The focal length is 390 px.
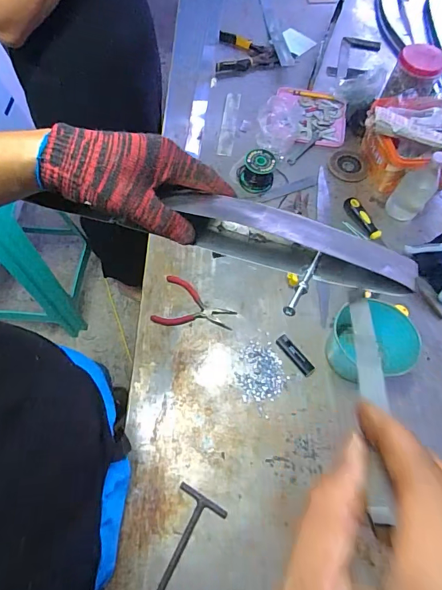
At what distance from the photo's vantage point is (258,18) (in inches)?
49.52

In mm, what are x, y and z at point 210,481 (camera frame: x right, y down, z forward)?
(-19, 286, 648)

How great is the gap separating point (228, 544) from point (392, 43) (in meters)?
1.35

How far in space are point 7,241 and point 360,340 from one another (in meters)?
1.06

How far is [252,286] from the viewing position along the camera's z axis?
0.79 meters

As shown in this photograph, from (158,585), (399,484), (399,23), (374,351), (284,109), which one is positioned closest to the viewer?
(399,484)

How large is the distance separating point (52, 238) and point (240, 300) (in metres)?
1.20

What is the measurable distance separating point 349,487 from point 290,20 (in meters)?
1.53

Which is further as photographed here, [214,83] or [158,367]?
[214,83]

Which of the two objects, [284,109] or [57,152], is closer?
[57,152]

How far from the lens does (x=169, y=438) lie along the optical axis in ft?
2.21

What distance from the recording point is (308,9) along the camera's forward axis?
1253 millimetres

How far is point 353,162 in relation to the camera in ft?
3.03

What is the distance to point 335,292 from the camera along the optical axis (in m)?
0.78

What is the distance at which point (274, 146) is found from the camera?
0.91 meters

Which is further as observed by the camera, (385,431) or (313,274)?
(313,274)

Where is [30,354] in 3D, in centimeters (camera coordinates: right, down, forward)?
(-18.5, 5.6, 38.2)

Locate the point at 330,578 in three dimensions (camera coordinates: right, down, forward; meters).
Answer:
(0.038, 0.098, 0.151)

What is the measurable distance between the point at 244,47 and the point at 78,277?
106.7 cm

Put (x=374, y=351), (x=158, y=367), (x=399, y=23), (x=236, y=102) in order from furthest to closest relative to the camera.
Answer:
(x=399, y=23)
(x=236, y=102)
(x=158, y=367)
(x=374, y=351)

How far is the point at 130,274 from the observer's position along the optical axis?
1.40m

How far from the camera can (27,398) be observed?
0.34 meters

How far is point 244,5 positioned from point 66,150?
4.497ft
